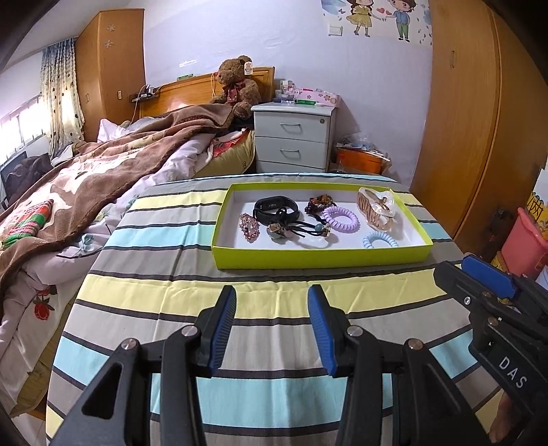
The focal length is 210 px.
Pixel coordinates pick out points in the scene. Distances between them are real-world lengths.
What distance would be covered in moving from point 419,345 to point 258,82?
1.513 m

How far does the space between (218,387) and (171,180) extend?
0.617 meters

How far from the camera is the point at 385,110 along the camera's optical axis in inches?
41.10

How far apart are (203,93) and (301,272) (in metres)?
1.707

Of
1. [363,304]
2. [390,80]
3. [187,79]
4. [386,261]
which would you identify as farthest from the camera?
[187,79]

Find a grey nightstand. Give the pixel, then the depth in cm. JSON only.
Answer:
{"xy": [293, 137], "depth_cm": 96.1}

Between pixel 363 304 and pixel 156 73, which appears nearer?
pixel 363 304

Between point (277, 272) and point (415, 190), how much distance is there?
1338 mm

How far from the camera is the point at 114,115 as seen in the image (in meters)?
1.339

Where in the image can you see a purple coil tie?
[340,218]

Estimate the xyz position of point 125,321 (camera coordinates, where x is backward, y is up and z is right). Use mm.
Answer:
(-173, -91, -155)

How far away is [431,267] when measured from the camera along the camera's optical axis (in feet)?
0.741

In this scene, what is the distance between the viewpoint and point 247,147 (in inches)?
40.41

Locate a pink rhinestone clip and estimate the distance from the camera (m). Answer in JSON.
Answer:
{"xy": [249, 226], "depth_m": 0.284}

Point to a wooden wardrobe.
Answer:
[480, 120]

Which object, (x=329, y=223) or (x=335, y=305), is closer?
(x=335, y=305)

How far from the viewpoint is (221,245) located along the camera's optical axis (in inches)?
9.81

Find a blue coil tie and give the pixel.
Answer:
[380,240]

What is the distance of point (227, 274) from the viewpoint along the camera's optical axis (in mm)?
229

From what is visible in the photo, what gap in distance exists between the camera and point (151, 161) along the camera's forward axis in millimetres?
702

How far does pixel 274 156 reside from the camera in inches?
41.74

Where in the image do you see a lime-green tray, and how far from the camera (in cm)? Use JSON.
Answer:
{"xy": [308, 259], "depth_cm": 22.1}

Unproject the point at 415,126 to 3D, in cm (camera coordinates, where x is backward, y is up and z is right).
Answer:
(-101.4, 72.6, 96.1)
